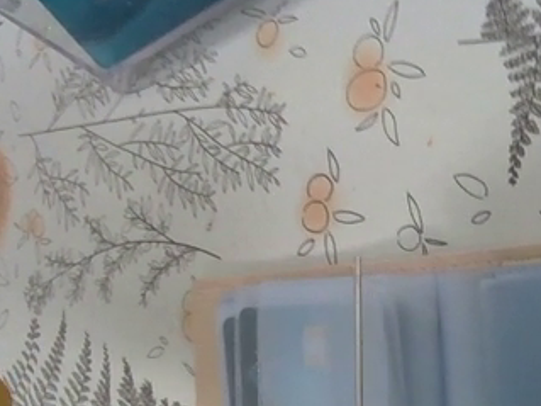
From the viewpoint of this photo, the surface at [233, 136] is 21 centimetres away.
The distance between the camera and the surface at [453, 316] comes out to 15 centimetres.
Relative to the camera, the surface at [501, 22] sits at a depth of 15 centimetres.
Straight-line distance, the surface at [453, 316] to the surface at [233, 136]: 9 centimetres.
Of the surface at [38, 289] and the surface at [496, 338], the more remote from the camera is the surface at [38, 289].
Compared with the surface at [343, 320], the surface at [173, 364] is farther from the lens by 5 centimetres.
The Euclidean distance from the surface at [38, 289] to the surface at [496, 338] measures 21 centimetres.
